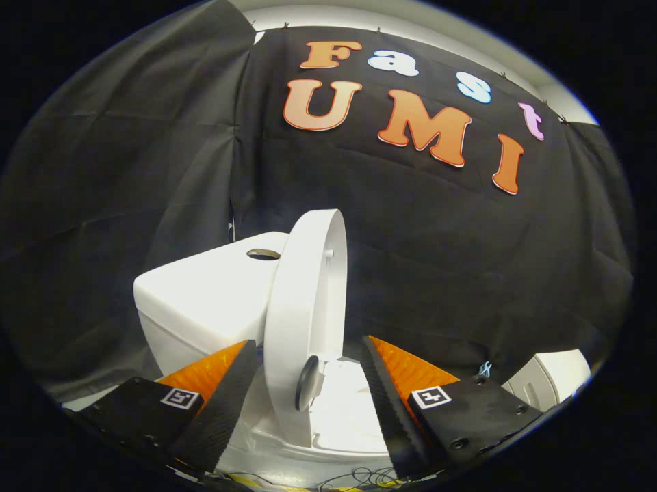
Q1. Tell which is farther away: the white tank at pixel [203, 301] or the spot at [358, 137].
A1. the spot at [358, 137]

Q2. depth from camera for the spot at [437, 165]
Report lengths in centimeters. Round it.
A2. 83 cm

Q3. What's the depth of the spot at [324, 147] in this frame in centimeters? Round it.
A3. 93 cm

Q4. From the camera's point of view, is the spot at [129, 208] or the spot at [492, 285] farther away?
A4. the spot at [492, 285]

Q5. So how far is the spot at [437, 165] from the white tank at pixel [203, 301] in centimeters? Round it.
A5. 101 cm

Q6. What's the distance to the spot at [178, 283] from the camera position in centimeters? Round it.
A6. 18 cm

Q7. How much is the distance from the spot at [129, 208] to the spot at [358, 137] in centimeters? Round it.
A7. 99 cm

